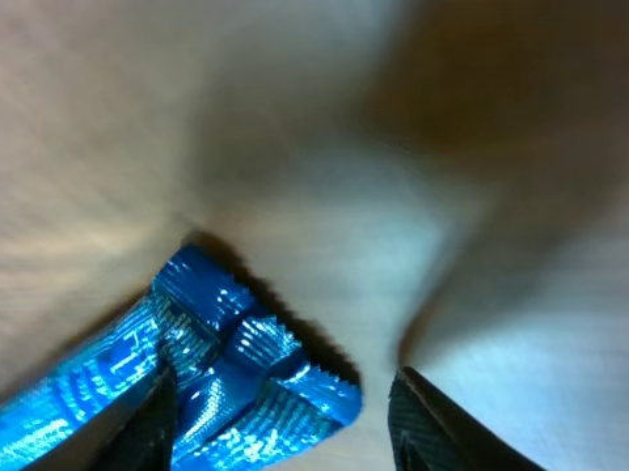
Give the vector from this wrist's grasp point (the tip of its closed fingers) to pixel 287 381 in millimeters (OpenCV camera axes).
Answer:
(1, -1, 2)

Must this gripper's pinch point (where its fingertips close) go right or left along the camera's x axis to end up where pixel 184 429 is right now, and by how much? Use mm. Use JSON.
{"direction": "left", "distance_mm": 23}

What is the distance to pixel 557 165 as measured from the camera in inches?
2.67

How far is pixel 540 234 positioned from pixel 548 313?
18 mm

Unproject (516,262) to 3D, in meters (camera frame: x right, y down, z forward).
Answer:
(0.036, 0.005, 0.079)

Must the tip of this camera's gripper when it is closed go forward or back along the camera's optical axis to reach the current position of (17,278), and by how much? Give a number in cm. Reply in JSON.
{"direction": "forward", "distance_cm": 2.6}

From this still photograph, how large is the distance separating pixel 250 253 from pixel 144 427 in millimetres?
39

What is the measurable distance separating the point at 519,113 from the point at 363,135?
23mm

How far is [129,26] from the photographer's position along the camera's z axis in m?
0.071

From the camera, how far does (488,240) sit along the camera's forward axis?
0.255ft

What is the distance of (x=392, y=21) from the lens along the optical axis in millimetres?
62

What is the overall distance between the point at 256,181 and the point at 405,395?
52 millimetres

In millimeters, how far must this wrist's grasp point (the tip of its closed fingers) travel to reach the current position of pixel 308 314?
18

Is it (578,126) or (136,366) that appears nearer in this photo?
(578,126)

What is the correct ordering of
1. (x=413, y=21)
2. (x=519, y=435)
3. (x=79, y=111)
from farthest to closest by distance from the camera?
1. (x=519, y=435)
2. (x=79, y=111)
3. (x=413, y=21)

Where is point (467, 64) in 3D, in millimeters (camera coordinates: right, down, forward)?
(22, -25, 63)

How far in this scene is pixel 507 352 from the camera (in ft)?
0.299

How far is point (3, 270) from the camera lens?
0.120 meters

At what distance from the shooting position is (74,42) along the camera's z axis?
0.075 m

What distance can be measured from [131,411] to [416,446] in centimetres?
5.2

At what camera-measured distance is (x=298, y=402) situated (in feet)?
0.324

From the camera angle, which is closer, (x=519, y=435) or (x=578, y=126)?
(x=578, y=126)

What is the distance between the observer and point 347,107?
70 mm

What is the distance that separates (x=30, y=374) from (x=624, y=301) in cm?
18.4

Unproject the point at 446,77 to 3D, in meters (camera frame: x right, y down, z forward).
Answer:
(0.019, -0.024, 0.064)

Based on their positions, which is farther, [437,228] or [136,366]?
[136,366]

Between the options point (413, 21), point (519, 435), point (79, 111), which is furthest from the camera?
point (519, 435)
